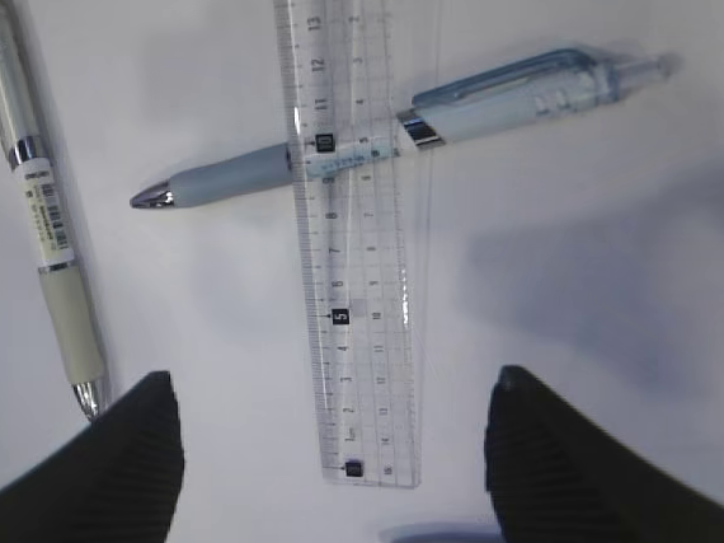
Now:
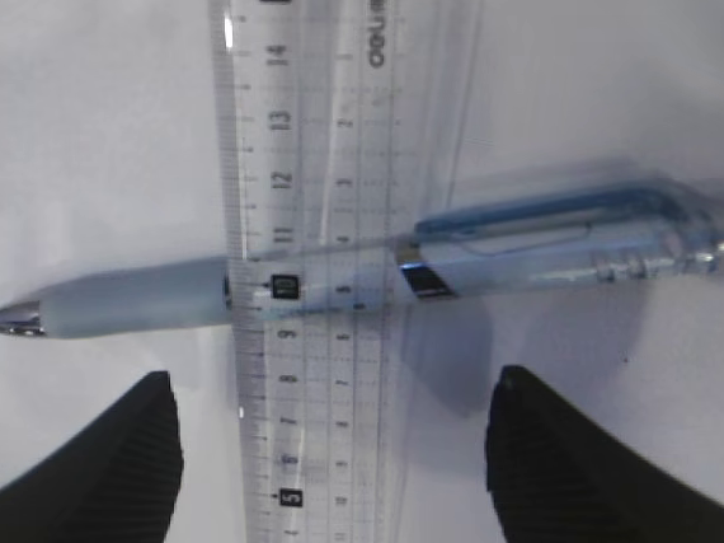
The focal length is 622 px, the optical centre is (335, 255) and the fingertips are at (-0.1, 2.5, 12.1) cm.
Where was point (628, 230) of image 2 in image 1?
[555, 77]
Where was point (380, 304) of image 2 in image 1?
[389, 148]
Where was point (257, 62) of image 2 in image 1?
out of view
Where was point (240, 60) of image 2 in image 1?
out of view
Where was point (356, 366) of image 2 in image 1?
[377, 199]
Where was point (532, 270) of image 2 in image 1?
[493, 114]
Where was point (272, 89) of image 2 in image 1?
[308, 3]
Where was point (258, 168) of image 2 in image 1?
[303, 59]
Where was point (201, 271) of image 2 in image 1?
[273, 151]
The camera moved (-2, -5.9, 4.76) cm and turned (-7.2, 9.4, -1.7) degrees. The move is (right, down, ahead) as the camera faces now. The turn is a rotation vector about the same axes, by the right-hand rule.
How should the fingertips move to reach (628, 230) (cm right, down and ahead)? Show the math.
In image 1: (555, 77)
Lens distortion: small
With the camera's turn undone = (555, 77) rotated by (7.2, -9.4, 1.7) degrees = (459, 4)
Parallax in y = 4 - 230 = -226 px
Pixels from centre = 4 - 255 = -251 px
Depth = (focal length * move down - pixels from centre * move ahead) / parallax = (622 * (-5.9) - (-251) * 4.76) / (-226) = (-3669.8 - (-1194.76)) / (-226) = -2475.04 / (-226) = 11.0 cm
Right of the camera = (x - centre x) * depth / focal length = (628 - 335) * 11.0 / 622 = 5.2 cm
Down from the camera = (y - centre y) * depth / focal length = (230 - 255) * 11.0 / 622 = -0.4 cm
From the fingertips = (right, down, depth) - fingertips = (5.2, -0.4, 11.0) - (-0.1, 2.5, 12.1) = (5.3, -2.9, -1.1) cm
Between the fingers? no
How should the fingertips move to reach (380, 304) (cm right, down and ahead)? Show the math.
In image 1: (389, 148)
Lens distortion: small
With the camera's turn undone = (389, 148) rotated by (7.2, -9.4, 1.7) degrees = (291, 66)
Parallax in y = 66 - 304 = -238 px
Pixels from centre = 66 - 255 = -189 px
Depth = (focal length * move down - pixels from centre * move ahead) / parallax = (622 * (-5.9) - (-189) * 4.76) / (-238) = (-3669.8 - (-899.64)) / (-238) = -2770.16 / (-238) = 11.6 cm
Right of the camera = (x - centre x) * depth / focal length = (380 - 335) * 11.6 / 622 = 0.8 cm
Down from the camera = (y - centre y) * depth / focal length = (304 - 255) * 11.6 / 622 = 0.9 cm
From the fingertips = (right, down, depth) - fingertips = (0.8, 0.9, 11.6) - (-0.1, 2.5, 12.1) = (0.9, -1.6, -0.5) cm
Between the fingers? maybe
